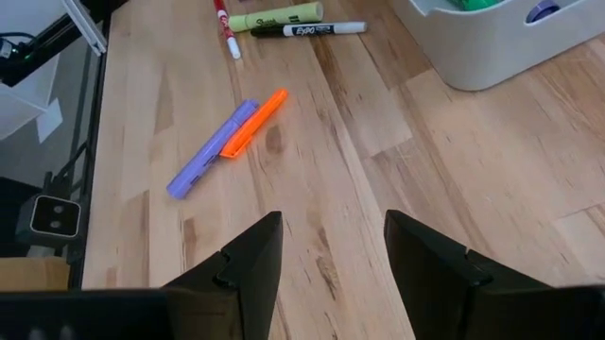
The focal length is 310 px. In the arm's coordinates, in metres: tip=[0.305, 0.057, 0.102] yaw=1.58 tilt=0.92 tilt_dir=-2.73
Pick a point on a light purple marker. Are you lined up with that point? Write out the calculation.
Light purple marker: at (210, 150)
Spot straight below the gripper: (404, 267)
Error right in the picture: about -0.161 m
Error up in the picture: about 0.115 m
Picture right, in the arm's axes = (cos(yaw), sin(yaw)) = (cos(1.58), sin(1.58)) = (-0.009, 1.000)
Picture up, in the arm's axes = (-sin(yaw), cos(yaw)) = (-1.000, -0.009)
Move = error right * picture right + error up * picture up = -0.161 * (-0.009, 1.000) + 0.115 * (-1.000, -0.009) = (-0.114, -0.162) m
New position = tip + move = (0.305, 0.057) + (-0.114, -0.162) = (0.191, -0.105) m
Length of the move = sqrt((-0.114)^2 + (-0.162)^2) = 0.198 m
Lined up (within 0.02 m)? 0.198 >= 0.02, so no
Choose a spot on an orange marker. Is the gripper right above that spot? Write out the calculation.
Orange marker: at (252, 123)
Spot straight below the gripper: (404, 267)
Error right in the picture: about -0.119 m
Error up in the picture: about 0.138 m
Picture right, in the arm's axes = (cos(yaw), sin(yaw)) = (cos(1.58), sin(1.58)) = (-0.009, 1.000)
Picture up, in the arm's axes = (-sin(yaw), cos(yaw)) = (-1.000, -0.009)
Move = error right * picture right + error up * picture up = -0.119 * (-0.009, 1.000) + 0.138 * (-1.000, -0.009) = (-0.137, -0.120) m
New position = tip + move = (0.305, 0.057) + (-0.137, -0.120) = (0.168, -0.063) m
Length of the move = sqrt((-0.137)^2 + (-0.120)^2) = 0.182 m
Lined up (within 0.02 m)? 0.182 >= 0.02, so no
